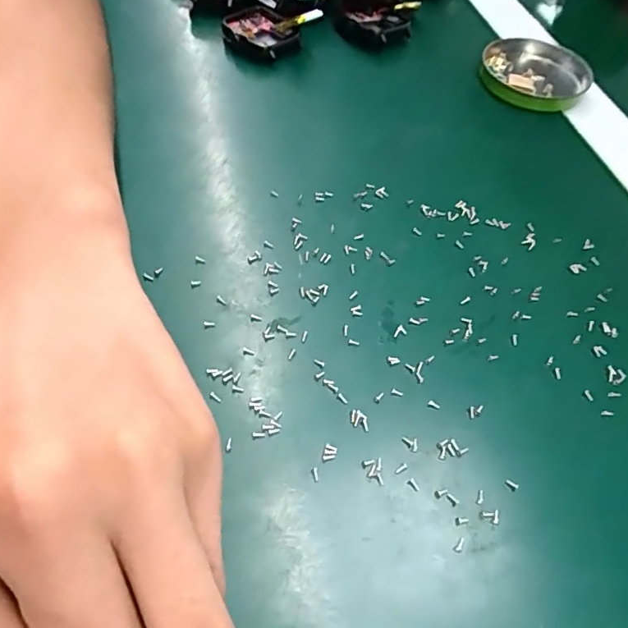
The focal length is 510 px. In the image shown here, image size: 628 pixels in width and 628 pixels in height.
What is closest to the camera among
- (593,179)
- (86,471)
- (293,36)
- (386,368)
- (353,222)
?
(86,471)

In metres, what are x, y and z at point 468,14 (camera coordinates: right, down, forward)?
(0.114, -0.222, 0.379)

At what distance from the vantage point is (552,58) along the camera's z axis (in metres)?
0.33

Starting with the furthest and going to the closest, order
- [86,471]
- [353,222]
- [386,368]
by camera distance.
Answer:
[353,222], [386,368], [86,471]

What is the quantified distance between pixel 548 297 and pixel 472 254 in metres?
0.04

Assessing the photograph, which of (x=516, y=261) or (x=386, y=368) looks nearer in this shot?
(x=386, y=368)

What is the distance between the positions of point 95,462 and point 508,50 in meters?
0.36

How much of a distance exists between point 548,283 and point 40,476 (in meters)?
0.21

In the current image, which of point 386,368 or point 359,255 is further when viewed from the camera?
point 359,255

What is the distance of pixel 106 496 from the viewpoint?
95 mm

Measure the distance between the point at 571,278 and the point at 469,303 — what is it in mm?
53

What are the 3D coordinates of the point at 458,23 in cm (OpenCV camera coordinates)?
(10.6, -21.3, 37.5)

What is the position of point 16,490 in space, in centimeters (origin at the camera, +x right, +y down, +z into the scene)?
(-5.0, 3.0, 8.4)

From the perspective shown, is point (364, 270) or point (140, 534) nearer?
point (140, 534)

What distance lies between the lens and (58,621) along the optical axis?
0.09m

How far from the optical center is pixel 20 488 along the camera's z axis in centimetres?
8.5

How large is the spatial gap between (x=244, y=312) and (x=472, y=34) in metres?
0.28

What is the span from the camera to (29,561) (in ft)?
0.29

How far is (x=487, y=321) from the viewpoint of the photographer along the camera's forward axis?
0.704 feet

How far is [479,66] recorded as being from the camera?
12.95 inches

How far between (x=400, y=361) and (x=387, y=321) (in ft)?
0.07

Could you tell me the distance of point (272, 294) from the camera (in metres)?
0.21

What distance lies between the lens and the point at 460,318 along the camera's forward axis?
0.700ft
